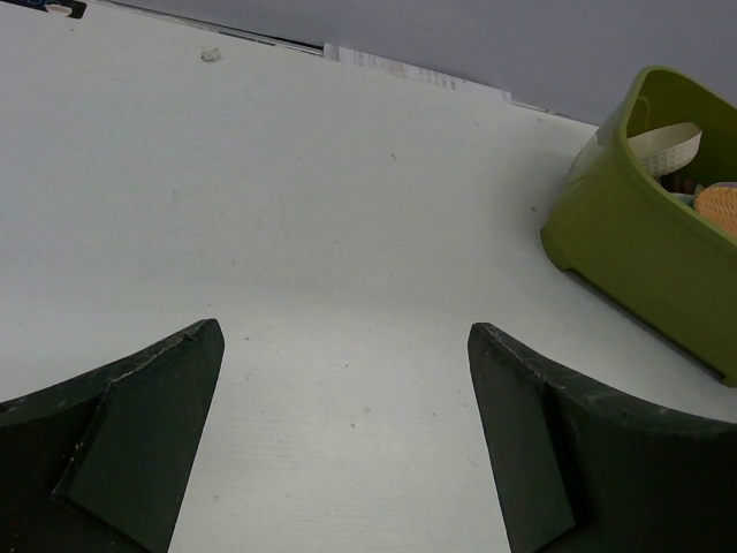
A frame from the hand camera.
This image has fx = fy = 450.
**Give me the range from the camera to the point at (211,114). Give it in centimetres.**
52.6 cm

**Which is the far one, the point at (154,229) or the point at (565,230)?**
the point at (565,230)

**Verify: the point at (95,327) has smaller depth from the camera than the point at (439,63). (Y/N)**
Y

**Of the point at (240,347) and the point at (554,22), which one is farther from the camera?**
the point at (554,22)

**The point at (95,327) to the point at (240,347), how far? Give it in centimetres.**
12.0 cm

